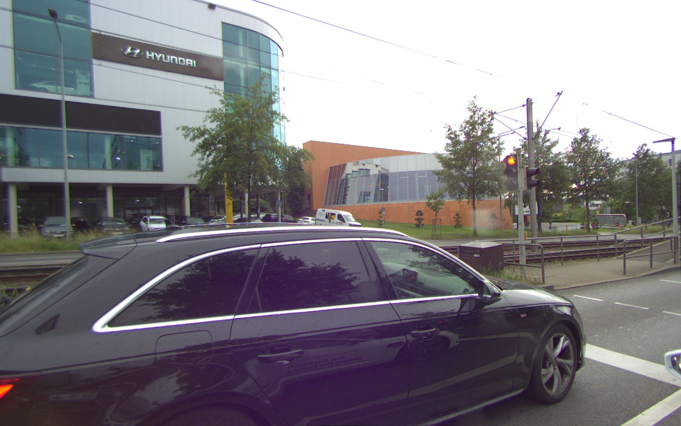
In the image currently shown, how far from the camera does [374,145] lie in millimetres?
72398

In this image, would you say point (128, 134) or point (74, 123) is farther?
point (128, 134)

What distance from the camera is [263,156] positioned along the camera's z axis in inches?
893

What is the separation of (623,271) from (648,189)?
64.7 meters

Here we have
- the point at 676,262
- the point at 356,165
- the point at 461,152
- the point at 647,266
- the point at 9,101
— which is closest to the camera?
the point at 647,266

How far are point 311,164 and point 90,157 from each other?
125 feet

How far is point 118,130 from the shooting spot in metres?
29.4

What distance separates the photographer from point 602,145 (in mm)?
47523

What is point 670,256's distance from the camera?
12030 millimetres

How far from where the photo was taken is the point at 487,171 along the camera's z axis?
33785mm

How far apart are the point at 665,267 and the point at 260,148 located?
20835 mm

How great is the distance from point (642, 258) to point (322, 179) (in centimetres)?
5463

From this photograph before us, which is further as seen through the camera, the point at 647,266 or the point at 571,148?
the point at 571,148

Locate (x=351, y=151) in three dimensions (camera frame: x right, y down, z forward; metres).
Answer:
(1.59, -12.03, 68.59)

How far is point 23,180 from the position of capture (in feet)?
98.1

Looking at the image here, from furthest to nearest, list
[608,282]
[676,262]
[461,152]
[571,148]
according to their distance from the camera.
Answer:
[571,148] → [461,152] → [676,262] → [608,282]

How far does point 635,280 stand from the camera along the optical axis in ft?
28.2

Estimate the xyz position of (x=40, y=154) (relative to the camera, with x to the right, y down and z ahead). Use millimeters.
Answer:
(-23173, -4464, 26710)

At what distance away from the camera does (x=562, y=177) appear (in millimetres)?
41645

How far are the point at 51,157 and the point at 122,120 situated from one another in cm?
573

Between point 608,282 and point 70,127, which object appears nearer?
point 608,282

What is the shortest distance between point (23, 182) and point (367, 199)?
40.5 m

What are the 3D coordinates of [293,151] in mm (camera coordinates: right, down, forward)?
(-3629, -4559, 25777)
